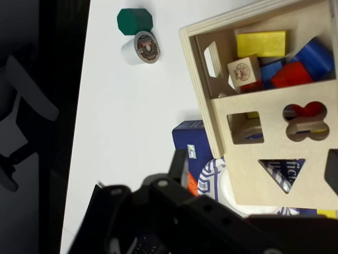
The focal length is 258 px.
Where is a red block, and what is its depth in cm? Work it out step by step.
Position in the image: (291, 75)
Edges: (271, 78), (307, 71)
Span in the image = sqrt((307 - 271)**2 + (78 - 71)**2) = 37 px
Physical span ~ 4.1 cm
Distance from the camera = focal length * physical span / span in the image = 258 * 4.1 / 37 = 28.6 cm
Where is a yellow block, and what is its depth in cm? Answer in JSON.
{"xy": [262, 44], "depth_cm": 33.2}
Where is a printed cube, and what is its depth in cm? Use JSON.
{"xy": [242, 71], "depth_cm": 31.5}
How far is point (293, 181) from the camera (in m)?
0.287
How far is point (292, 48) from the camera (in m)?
0.338
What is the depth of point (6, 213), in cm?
198.3
